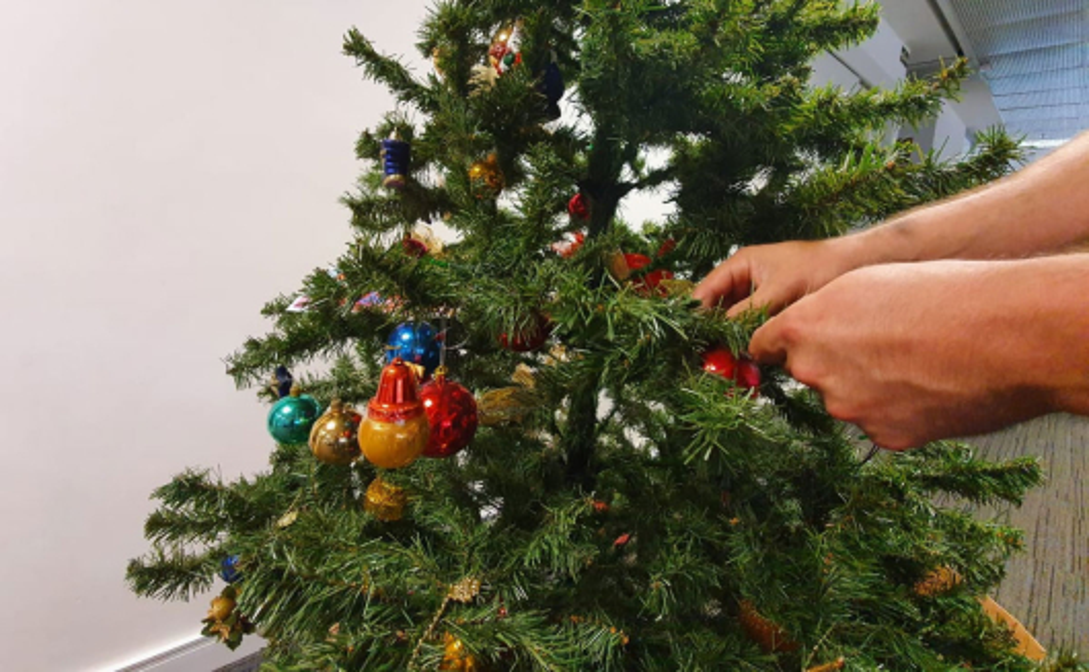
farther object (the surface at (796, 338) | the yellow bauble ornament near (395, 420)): The yellow bauble ornament near (395, 420).
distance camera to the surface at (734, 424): 346 mm.
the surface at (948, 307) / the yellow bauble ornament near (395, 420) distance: 375 mm.
